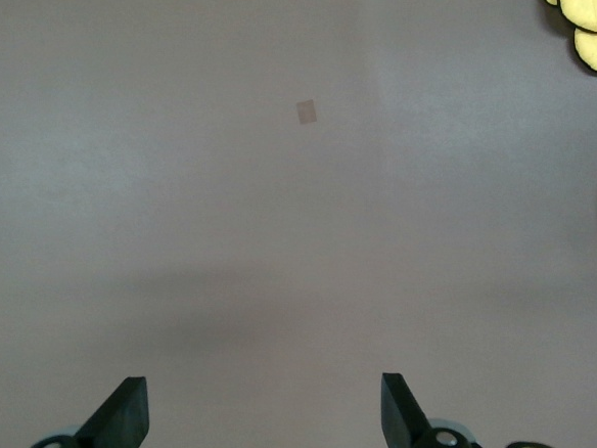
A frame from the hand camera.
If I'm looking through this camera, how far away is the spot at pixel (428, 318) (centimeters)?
~56.2 centimeters

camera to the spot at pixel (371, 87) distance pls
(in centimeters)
~54.0 centimeters

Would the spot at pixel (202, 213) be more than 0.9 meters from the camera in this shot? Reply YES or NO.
NO

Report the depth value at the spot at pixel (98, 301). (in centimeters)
~59.2 centimeters

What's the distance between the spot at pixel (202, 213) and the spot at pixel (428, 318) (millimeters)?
~356 millimeters

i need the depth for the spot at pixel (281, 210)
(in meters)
~0.561 meters

